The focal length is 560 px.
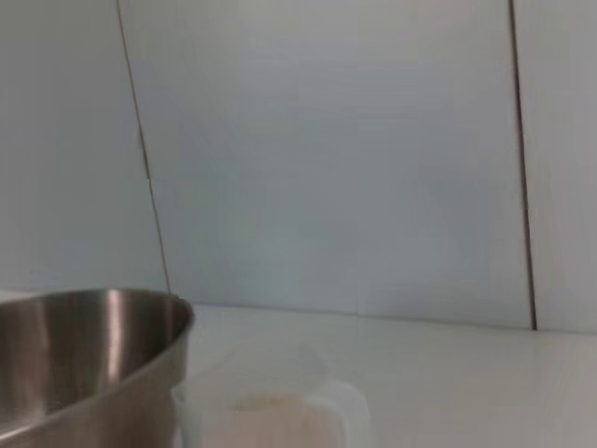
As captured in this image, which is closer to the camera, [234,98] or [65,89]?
[234,98]

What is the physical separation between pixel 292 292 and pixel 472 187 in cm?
21.8

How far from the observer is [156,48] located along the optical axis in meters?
0.60

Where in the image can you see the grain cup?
[270, 415]

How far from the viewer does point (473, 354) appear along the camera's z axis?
0.45 meters

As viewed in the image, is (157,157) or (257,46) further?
(157,157)

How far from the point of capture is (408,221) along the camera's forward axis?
51.1cm

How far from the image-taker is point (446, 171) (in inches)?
19.07

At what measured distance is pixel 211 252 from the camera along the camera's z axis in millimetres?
632

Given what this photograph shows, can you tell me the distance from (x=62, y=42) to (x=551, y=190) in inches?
21.84

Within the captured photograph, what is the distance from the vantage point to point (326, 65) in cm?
51.5

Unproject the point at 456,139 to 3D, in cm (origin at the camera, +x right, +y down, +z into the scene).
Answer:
(12.7, -7.2, 47.5)

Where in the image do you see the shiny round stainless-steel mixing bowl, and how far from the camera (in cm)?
[83,355], 37.8 cm

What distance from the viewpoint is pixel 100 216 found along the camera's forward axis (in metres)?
0.70

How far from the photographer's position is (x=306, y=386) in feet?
1.40

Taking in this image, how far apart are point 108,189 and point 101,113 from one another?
89mm

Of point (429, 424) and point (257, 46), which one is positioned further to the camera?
point (257, 46)

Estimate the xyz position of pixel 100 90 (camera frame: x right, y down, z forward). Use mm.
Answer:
(-235, -155, 654)

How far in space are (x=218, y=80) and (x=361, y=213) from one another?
0.20 metres
